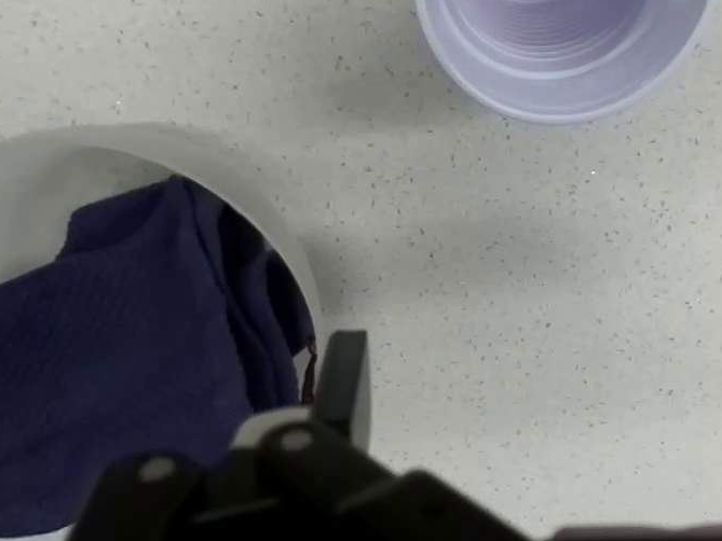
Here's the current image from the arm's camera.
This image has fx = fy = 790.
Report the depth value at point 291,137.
0.413 meters
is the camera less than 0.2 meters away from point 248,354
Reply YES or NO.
NO
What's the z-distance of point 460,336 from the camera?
0.456 meters
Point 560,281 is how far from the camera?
0.434 meters
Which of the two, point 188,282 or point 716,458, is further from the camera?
point 716,458
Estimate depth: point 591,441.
0.480 meters
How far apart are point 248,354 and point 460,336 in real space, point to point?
0.134 meters
